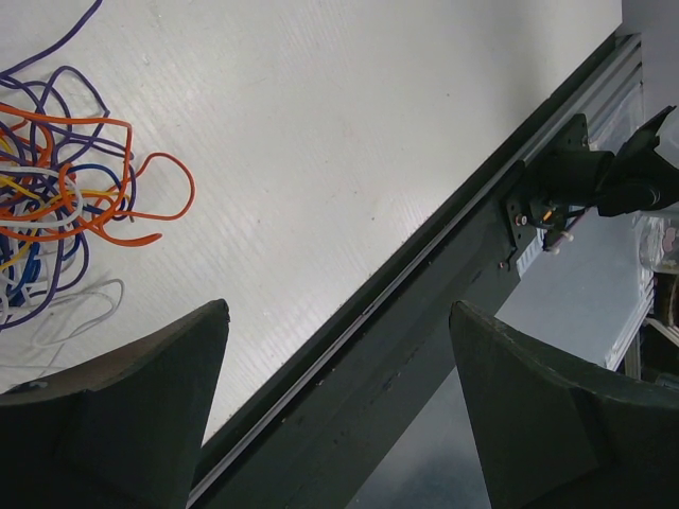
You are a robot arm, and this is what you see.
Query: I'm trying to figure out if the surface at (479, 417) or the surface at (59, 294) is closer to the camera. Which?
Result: surface at (479, 417)
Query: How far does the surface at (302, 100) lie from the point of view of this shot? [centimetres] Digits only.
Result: 27.6
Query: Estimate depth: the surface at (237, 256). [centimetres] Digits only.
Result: 26.7
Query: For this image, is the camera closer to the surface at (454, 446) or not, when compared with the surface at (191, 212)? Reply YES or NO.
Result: NO
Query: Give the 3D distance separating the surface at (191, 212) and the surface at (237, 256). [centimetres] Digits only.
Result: 4.0
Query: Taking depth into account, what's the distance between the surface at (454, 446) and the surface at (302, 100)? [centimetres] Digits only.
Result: 41.7
